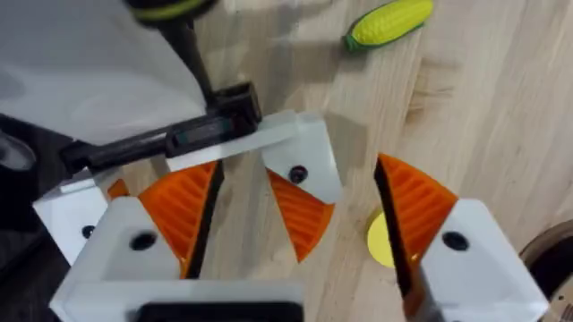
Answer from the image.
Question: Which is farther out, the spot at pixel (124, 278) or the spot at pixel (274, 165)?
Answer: spot at pixel (274, 165)

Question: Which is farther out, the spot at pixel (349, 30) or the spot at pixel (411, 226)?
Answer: spot at pixel (349, 30)

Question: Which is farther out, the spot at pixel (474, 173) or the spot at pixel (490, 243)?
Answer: spot at pixel (474, 173)

